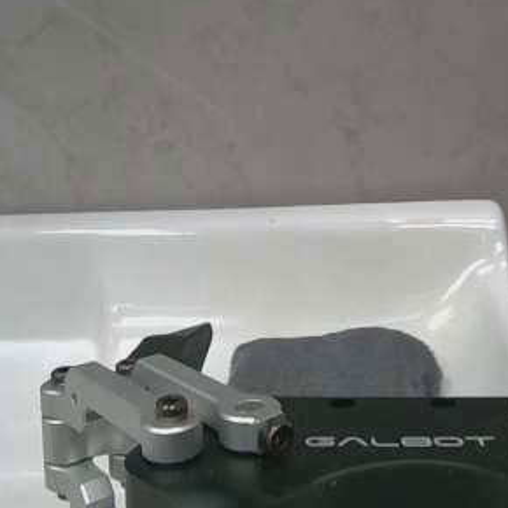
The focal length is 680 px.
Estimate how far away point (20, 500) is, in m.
0.30
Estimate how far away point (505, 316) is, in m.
0.33
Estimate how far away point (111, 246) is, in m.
0.36
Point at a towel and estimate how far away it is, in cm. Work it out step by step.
Pixel: (333, 363)
Endpoints: (231, 364), (436, 361)
Apparent span = √((436 - 231)² + (364 - 361)²) = 205 px
Actual span ≈ 9.3 cm
Depth = focal length · actual span / apparent span = 680 · 9.3 / 205 = 30.8 cm
